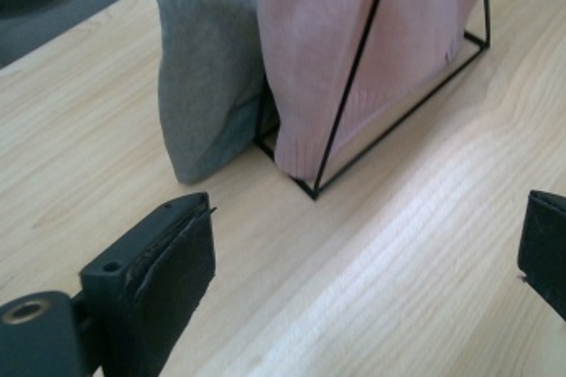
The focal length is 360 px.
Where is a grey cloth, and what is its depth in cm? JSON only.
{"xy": [213, 69], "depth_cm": 19.6}
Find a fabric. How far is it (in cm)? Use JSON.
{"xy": [311, 18], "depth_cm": 14.3}
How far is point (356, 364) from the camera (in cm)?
19.2
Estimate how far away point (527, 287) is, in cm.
20.1
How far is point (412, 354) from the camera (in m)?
0.191
